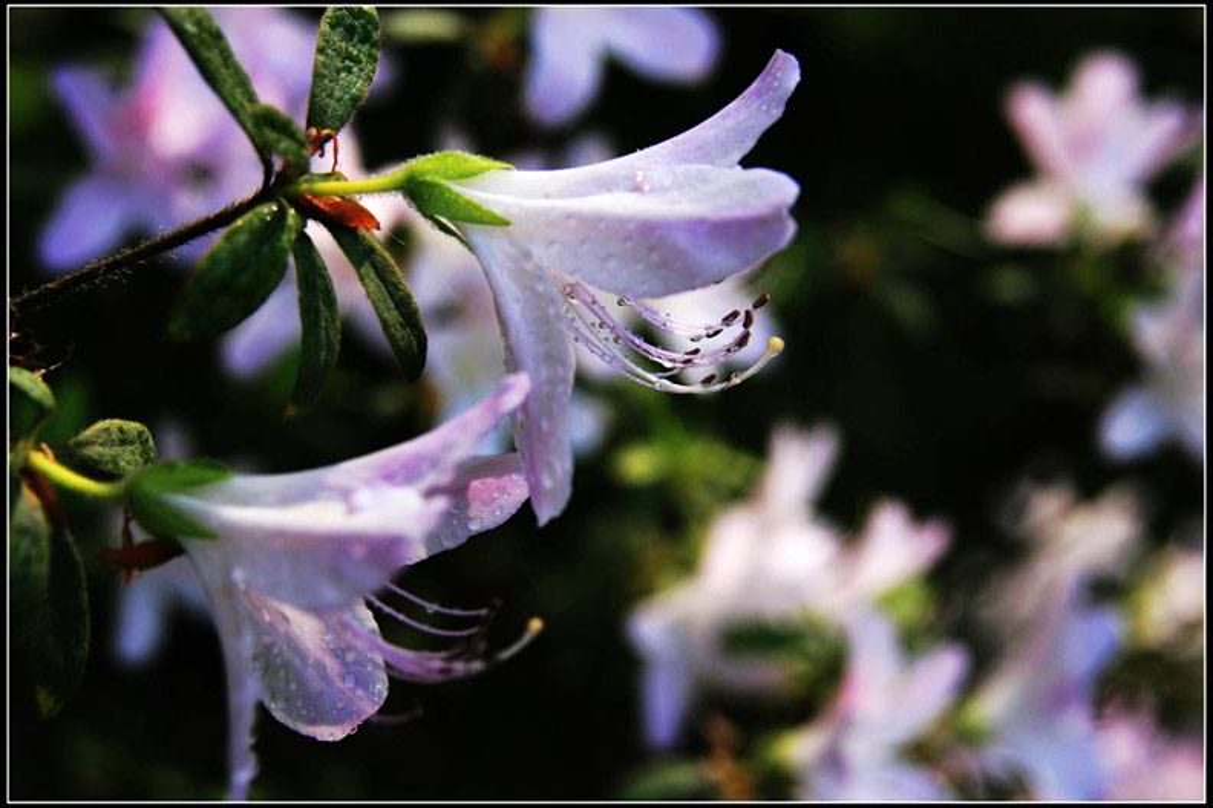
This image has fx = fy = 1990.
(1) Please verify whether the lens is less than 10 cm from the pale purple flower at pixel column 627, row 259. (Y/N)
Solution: N
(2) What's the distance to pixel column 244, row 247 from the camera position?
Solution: about 21.4 cm
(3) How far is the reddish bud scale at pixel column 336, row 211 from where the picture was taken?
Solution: about 22.6 cm
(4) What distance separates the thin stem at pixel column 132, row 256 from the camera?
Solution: about 22.1 cm
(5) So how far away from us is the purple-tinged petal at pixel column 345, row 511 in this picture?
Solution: about 21.8 cm
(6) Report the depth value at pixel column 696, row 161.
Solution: about 23.5 cm
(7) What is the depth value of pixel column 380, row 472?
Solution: about 22.0 cm
